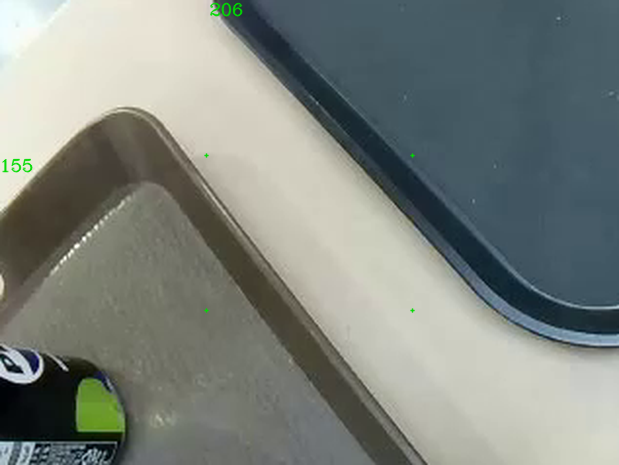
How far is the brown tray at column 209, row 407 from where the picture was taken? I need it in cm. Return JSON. {"estimate_cm": 25.8}
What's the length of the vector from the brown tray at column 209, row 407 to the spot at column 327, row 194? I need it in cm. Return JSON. {"estimate_cm": 9.2}
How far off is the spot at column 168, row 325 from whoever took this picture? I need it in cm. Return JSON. {"estimate_cm": 27.2}
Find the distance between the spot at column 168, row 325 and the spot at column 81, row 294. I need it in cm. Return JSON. {"estimate_cm": 4.6}
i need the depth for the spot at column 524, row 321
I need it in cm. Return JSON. {"estimate_cm": 23.2}
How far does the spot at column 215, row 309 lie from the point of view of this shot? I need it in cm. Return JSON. {"estimate_cm": 26.7}
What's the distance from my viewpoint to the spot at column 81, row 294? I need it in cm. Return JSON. {"estimate_cm": 28.8}
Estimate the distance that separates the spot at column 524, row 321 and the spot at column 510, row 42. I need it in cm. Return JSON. {"estimate_cm": 10.9}
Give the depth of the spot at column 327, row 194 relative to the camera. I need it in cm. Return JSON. {"estimate_cm": 26.9}
